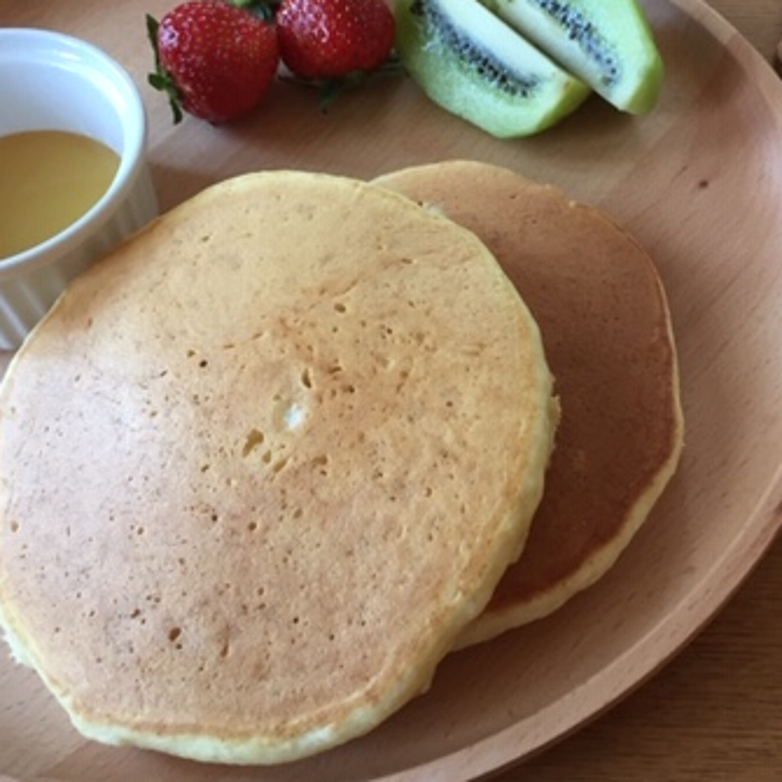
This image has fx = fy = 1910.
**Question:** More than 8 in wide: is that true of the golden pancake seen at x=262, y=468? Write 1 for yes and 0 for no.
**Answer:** 0

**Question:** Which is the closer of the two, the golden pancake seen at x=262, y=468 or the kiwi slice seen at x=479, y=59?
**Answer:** The golden pancake

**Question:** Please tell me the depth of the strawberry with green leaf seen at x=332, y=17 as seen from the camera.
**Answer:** About 18.7 in

